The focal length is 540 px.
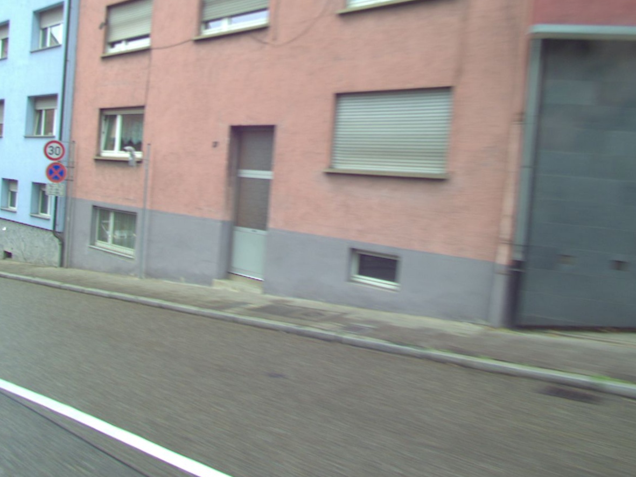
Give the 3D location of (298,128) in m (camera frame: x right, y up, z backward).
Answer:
(-0.39, 1.99, -10.01)

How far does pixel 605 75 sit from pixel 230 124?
6655 mm

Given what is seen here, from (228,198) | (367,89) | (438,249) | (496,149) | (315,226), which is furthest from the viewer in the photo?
(228,198)

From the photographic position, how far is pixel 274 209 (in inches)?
492

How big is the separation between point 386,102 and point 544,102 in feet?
7.95

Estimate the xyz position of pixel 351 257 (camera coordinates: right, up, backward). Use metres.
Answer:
(0.55, -0.31, -9.43)

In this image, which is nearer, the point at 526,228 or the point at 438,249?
the point at 526,228

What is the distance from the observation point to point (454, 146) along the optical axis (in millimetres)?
8282

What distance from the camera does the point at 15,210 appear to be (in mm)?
17369

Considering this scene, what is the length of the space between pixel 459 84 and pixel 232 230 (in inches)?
216

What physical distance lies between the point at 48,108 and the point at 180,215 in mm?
7555

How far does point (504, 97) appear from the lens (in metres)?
7.87

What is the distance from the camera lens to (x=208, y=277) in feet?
37.8

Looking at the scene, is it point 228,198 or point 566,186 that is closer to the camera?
point 566,186

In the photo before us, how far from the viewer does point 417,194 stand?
340 inches

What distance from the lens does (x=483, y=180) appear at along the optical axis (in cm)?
806

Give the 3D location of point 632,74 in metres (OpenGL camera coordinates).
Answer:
(3.94, 2.04, -7.23)

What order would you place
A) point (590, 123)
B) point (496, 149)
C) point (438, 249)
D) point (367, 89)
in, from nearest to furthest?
1. point (590, 123)
2. point (496, 149)
3. point (438, 249)
4. point (367, 89)

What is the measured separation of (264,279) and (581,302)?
17.6 ft

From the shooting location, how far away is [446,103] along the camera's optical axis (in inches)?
333

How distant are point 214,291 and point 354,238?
3.35 m

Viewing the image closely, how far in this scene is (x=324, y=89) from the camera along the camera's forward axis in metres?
9.67

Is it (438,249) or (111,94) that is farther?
(111,94)
